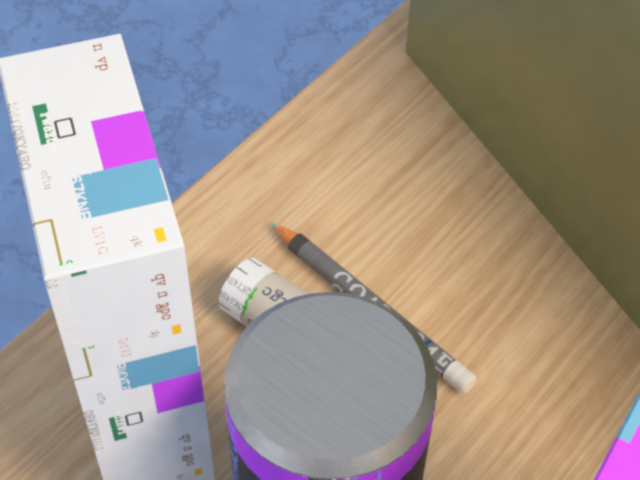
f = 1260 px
Checking point (392,229) against point (302,319), the one with less depth is point (302,319).
The pen at (353,285) lies at roughly 541 mm from the camera.
The depth of point (570,44) exceeds that of point (74,153) by 132 mm.
Point (428,379) is at a depth of 385 mm.
Point (482,45) lies at roughly 563 mm from the camera.
